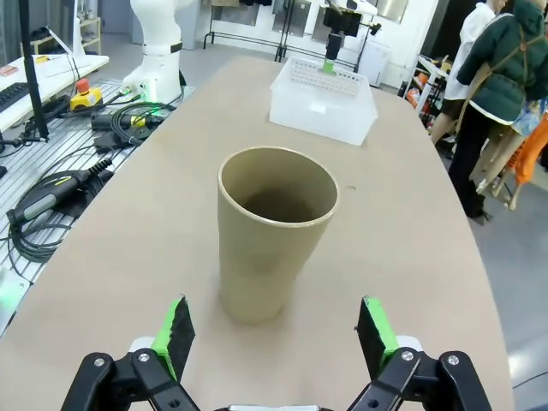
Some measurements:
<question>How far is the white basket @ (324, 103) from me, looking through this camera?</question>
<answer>The white basket @ (324, 103) sits about 0.550 metres away.</answer>
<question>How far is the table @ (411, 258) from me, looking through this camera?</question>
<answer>The table @ (411, 258) sits about 0.404 metres away.</answer>
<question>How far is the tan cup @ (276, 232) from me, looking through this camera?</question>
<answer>The tan cup @ (276, 232) sits about 0.188 metres away.</answer>
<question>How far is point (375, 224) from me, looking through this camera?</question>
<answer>Point (375, 224) sits about 0.441 metres away.</answer>
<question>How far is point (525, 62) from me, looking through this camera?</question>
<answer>Point (525, 62) sits about 1.194 metres away.</answer>
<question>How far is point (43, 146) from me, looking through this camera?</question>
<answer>Point (43, 146) sits about 0.645 metres away.</answer>
